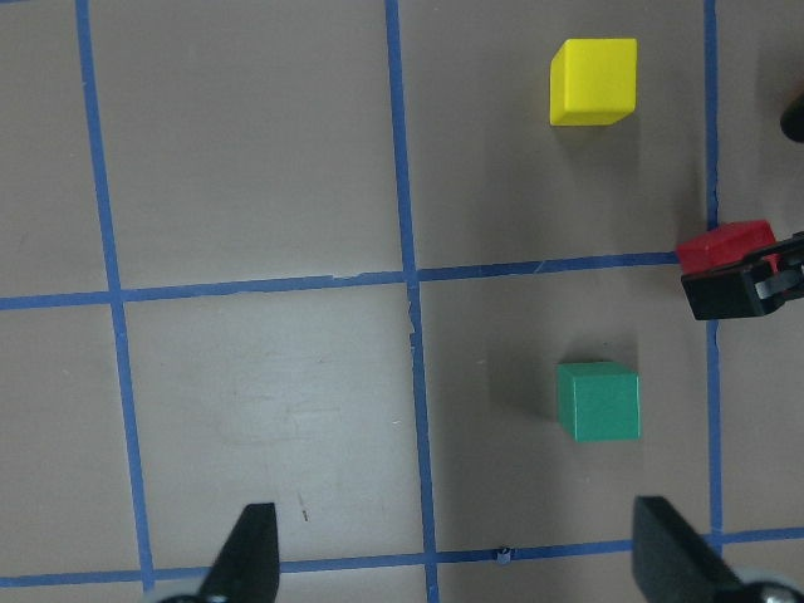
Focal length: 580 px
Input: how far left right up down to get on the red block
Give it in cm.
Output: 21.2cm right and 7.0cm up in the gripper frame.
Input: Approach-axis distance from fingertips to the red block, please. Give it in cm.
Output: Estimated 26.5cm.
